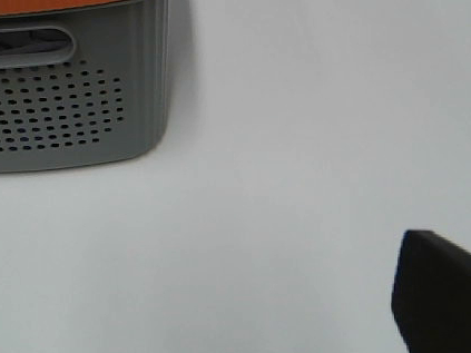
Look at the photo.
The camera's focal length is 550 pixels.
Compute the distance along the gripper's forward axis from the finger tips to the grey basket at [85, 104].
26.6 cm forward.
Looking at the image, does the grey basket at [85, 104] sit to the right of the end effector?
No
